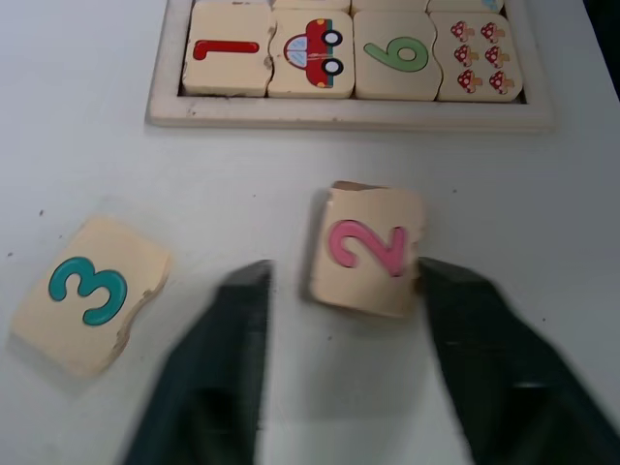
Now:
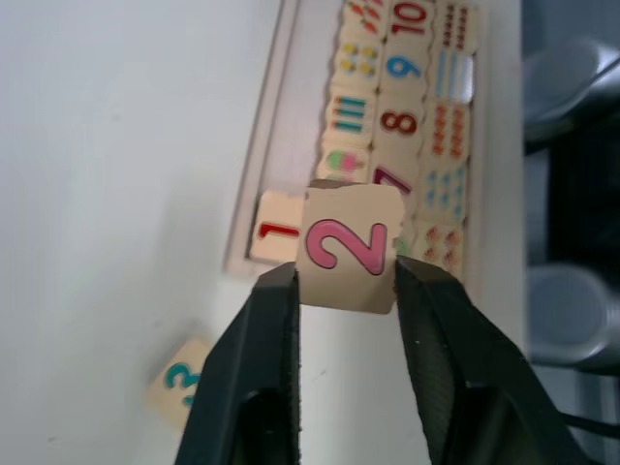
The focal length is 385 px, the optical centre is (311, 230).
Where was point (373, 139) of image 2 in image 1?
out of view
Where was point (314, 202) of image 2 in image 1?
moved
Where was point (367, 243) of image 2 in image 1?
moved
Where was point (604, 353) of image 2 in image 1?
out of view
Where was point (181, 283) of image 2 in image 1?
[78, 145]
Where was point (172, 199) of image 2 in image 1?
[60, 38]
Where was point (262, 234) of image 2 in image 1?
[198, 56]
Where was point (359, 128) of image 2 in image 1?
out of view
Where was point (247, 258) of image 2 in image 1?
[181, 94]
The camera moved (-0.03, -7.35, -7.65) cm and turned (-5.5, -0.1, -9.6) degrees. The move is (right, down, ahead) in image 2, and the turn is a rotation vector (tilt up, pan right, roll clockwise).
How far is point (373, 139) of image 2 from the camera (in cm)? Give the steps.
Match in image 1: out of view, so can't triangulate
Depth ≈ 20.9 cm
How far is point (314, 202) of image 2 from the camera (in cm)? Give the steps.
Match in image 1: it moved, so can't triangulate
Depth ≈ 9.8 cm
